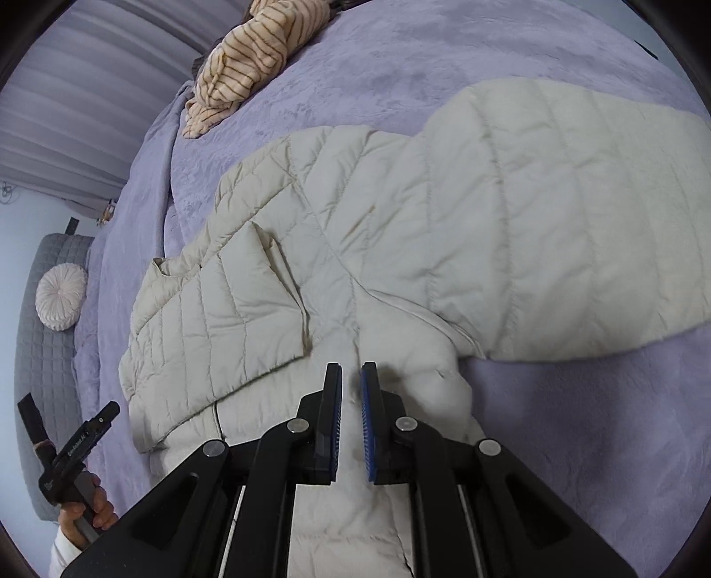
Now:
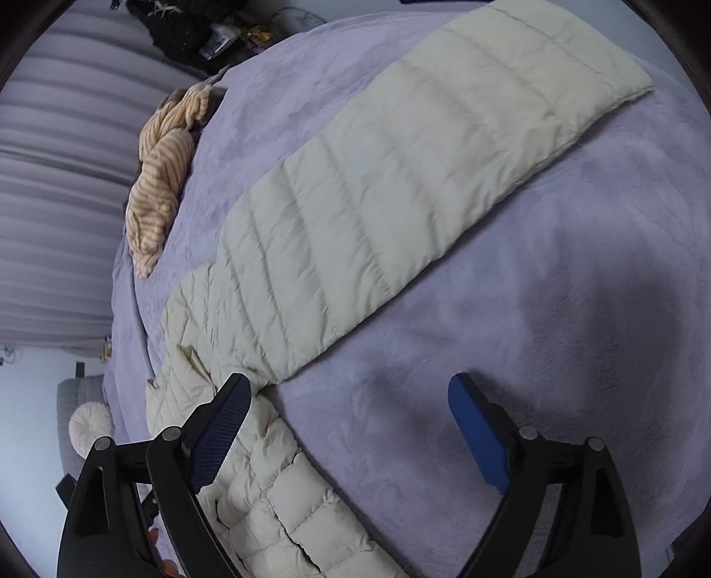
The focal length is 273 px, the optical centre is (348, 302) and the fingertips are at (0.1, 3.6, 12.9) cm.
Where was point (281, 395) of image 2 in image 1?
[479, 377]
